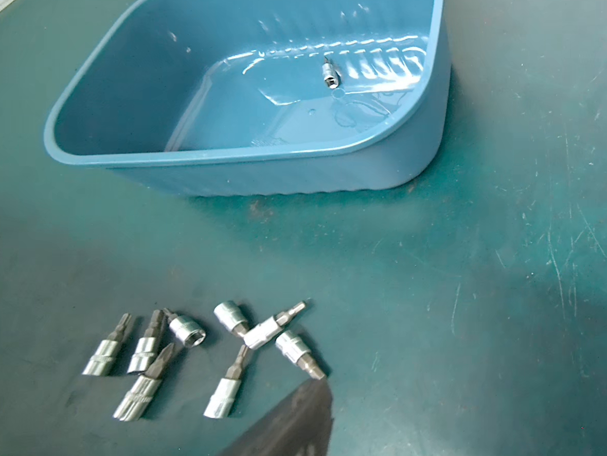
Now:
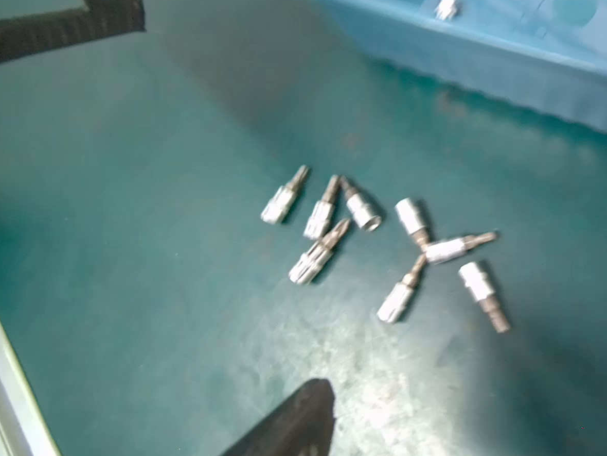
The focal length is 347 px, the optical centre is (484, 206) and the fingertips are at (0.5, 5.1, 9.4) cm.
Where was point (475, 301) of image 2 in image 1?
[295, 364]
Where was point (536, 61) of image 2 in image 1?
[279, 157]
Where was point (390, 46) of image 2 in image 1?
[185, 185]
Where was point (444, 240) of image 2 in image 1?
[258, 325]
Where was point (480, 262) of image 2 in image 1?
[298, 330]
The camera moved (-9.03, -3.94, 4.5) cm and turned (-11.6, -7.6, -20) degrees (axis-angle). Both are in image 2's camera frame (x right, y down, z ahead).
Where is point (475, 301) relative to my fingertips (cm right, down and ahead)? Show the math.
Match in image 1: (295, 364)
Lens distortion: small
Without the rotation = (295, 364) rotated by (11.6, 7.6, 20) degrees = (332, 223)
Disparity in x = 332 − 475 = -143 px
Pixels from centre = 332 − 484 = -152 px
Depth = (focal length × move right − pixels from centre × move ahead) / disparity = (347 × (-9.03) − (-152) × 4.5) / (-143) = (-3133.41 − (-684)) / (-143) = -2449.41 / (-143) = 17.1 cm
Right of the camera ≈ -0.4 cm
Down from the camera ≈ 4.3 cm
From the fingertips = (right, down, depth) − fingertips = (-0.4, 4.3, 17.1) − (0.5, 5.1, 9.4) = (-0.9, -0.8, 7.7) cm
Between the fingers? no
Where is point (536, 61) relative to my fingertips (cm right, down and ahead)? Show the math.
Match in image 1: (279, 157)
Lens distortion: small
Without the rotation = (279, 157) rotated by (11.6, 7.6, 20) degrees = (365, 28)
Disparity in x = 365 − 536 = -171 px
Pixels from centre = 365 − 484 = -119 px
Depth = (focal length × move right − pixels from centre × move ahead) / disparity = (347 × (-9.03) − (-119) × 4.5) / (-171) = (-3133.41 − (-535.5)) / (-171) = -2597.91 / (-171) = 15.2 cm
Right of the camera ≈ 2.2 cm
Down from the camera ≈ -5.9 cm
From the fingertips = (right, down, depth) − fingertips = (2.2, -5.9, 15.2) − (0.5, 5.1, 9.4) = (1.7, -11.0, 5.8) cm
Between the fingers? no
